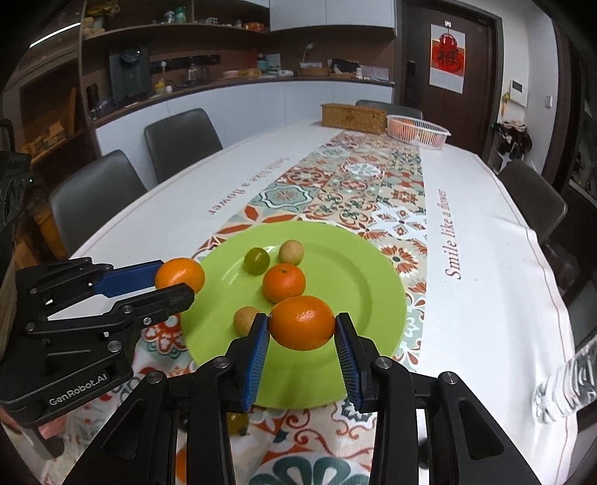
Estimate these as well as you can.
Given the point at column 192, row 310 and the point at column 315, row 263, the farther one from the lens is the point at column 315, row 263.
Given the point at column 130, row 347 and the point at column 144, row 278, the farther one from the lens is the point at column 144, row 278.
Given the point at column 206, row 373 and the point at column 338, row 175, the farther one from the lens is the point at column 338, row 175.
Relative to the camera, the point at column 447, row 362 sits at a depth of 16.8 centimeters.
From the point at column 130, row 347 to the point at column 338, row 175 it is 46.1 centimeters.
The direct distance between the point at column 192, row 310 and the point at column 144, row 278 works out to 7.2 centimeters.
